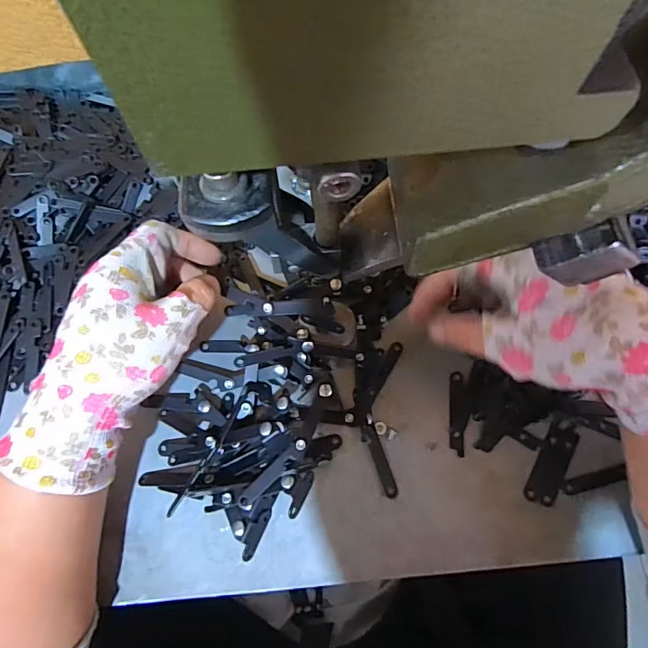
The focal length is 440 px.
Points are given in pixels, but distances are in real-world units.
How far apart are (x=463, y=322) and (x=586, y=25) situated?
20.4 centimetres

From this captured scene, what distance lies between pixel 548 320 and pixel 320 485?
16.6 centimetres

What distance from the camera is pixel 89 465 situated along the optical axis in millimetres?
224

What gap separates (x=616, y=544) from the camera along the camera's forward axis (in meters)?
0.28

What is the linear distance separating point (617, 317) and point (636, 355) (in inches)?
0.69

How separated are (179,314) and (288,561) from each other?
16.1 centimetres

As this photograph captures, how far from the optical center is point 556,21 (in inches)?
2.51

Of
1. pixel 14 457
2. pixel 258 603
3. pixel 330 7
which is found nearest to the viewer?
pixel 330 7

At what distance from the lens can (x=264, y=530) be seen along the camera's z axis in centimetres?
27.7

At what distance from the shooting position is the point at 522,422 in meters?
0.29

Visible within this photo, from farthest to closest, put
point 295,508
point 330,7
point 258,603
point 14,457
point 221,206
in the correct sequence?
point 258,603 → point 295,508 → point 14,457 → point 221,206 → point 330,7

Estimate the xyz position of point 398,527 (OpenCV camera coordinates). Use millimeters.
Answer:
(44, 121, 278)

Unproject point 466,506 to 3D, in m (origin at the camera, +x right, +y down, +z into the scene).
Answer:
(0.087, 0.111, 0.285)

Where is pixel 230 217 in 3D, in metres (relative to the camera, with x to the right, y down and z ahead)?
(-0.025, -0.028, 0.114)

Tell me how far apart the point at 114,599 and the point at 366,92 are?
304 mm

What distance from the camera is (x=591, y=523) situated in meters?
0.28

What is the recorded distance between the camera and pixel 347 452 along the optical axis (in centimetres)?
29.2

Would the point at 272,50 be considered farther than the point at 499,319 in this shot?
No

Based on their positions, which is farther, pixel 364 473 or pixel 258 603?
pixel 258 603

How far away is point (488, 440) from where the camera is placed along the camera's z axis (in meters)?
0.29

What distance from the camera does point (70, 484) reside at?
0.709 feet

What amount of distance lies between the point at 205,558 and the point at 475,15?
0.29 metres
